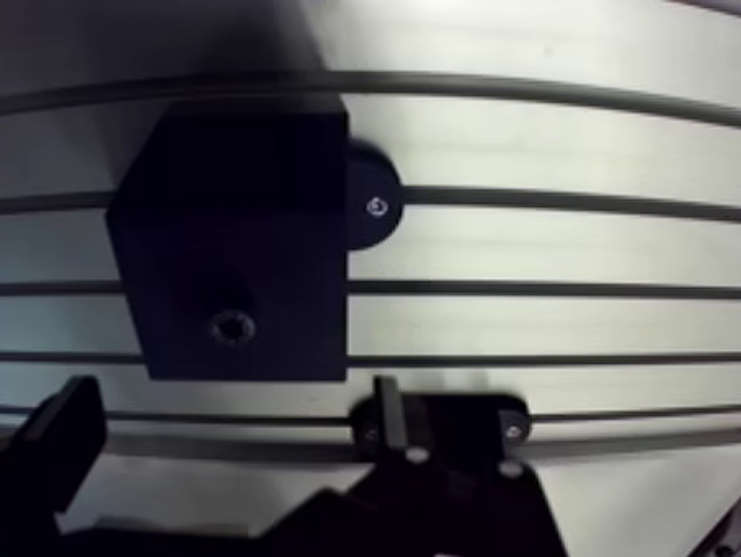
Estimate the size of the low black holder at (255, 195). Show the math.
Physical span ≈ 10.5 cm
Edge pixels: (254, 100), (254, 379)
Span in pixels = 379 - 100 = 279 px
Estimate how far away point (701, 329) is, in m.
0.308
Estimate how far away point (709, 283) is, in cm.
28.4
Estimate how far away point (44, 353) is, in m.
0.325
